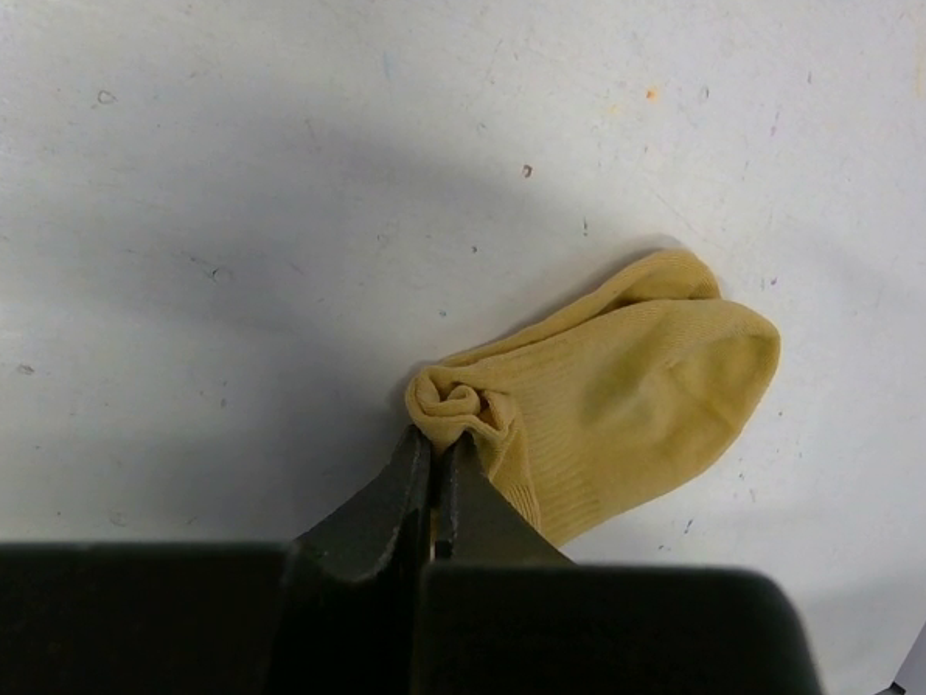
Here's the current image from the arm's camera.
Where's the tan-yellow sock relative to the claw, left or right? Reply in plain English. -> Right.
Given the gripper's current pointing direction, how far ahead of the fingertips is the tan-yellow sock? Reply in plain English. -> About 18 mm, forward only.
